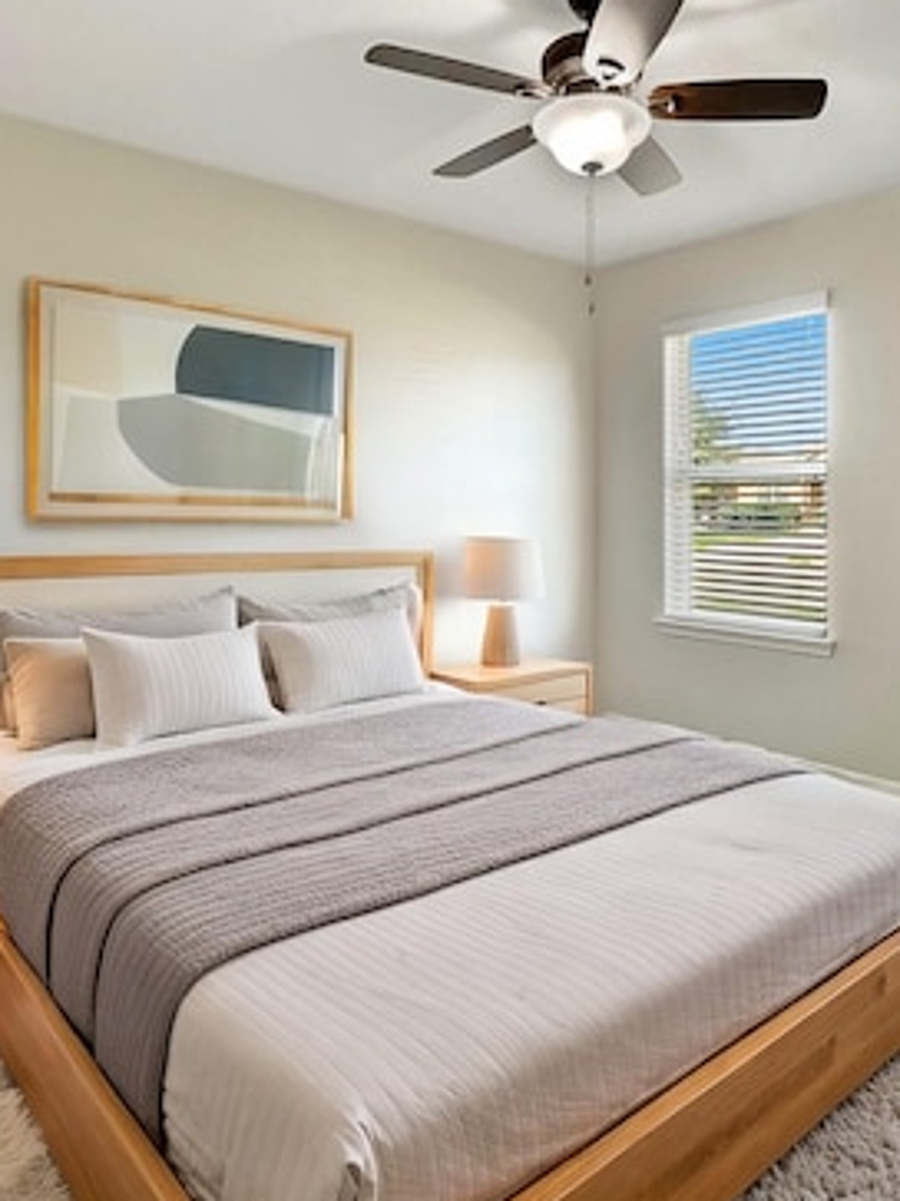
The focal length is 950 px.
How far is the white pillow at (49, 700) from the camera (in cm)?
285.0
